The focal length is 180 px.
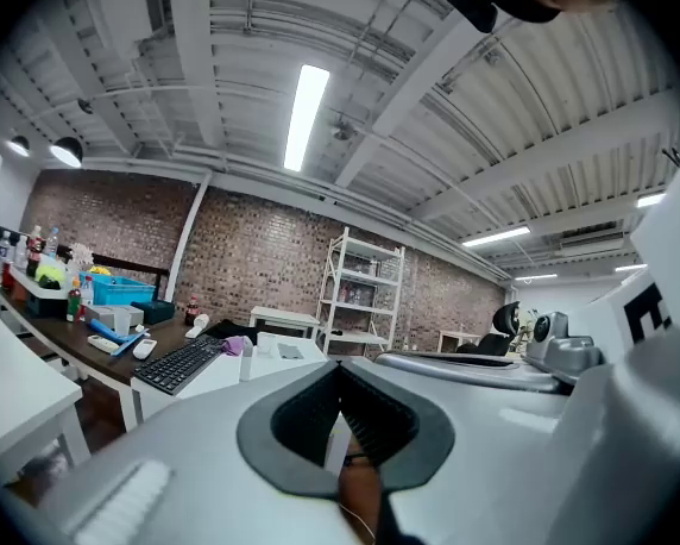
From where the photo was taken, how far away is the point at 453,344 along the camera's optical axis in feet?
12.080

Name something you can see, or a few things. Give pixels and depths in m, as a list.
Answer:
- handle (337,439): 0.369 m

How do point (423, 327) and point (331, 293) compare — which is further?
point (423, 327)

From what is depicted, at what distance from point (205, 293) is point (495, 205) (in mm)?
4680

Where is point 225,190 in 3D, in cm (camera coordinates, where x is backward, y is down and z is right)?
(-229.3, -124.4, -172.3)

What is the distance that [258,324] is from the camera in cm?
219.4

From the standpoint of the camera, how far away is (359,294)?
232.5 cm

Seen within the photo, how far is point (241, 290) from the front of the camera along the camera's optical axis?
2272 millimetres

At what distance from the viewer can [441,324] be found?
11.859 feet

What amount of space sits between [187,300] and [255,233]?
4.393 feet

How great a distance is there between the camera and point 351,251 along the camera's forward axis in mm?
2747

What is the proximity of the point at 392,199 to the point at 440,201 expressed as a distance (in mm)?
823

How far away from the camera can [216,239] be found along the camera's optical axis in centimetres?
220.4

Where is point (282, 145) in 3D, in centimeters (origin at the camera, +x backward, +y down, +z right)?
(-213.2, -177.2, -79.2)

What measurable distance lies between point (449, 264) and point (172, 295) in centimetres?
528.8

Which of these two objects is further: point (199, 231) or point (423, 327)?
point (423, 327)

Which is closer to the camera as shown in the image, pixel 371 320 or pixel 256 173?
pixel 256 173

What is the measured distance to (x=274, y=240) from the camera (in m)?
2.518
